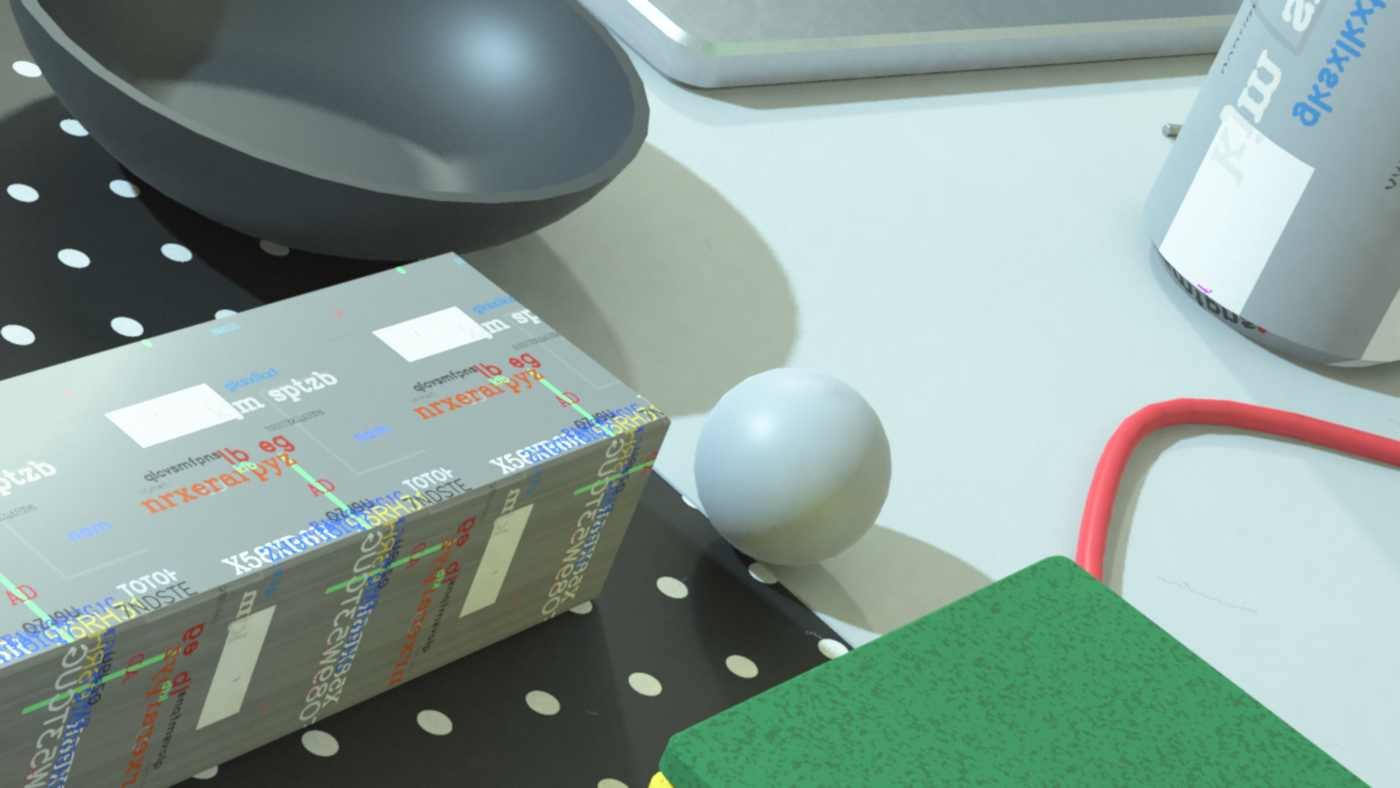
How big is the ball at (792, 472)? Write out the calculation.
Actual size ≈ 3.3 cm
Edge pixels: (779, 564), (807, 369)
Size in the image = sqrt((807 - 779)^2 + (564 - 369)^2) = 197 px
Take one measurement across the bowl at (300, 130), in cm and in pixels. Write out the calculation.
Actual size ≈ 10.4 cm
Edge pixels: (86, 130), (647, 130)
Size in the image = 647 - 86 = 561 px
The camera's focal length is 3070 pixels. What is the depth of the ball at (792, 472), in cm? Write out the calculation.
Distance from the camera = focal length * actual size / size in the image = 3070 * 3.3 / 197 = 51.4 cm
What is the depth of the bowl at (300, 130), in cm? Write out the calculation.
Distance from the camera = focal length * actual size / size in the image = 3070 * 10.4 / 561 = 56.9 cm
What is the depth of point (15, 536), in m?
0.40
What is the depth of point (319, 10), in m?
0.61
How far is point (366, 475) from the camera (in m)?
0.44
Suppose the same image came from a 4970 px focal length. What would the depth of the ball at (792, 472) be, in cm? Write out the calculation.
Distance from the camera = focal length * actual size / size in the image = 4970 * 3.3 / 197 = 83.3 cm
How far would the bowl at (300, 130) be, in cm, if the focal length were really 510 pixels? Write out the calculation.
Distance from the camera = focal length * actual size / size in the image = 510 * 10.4 / 561 = 9.5 cm
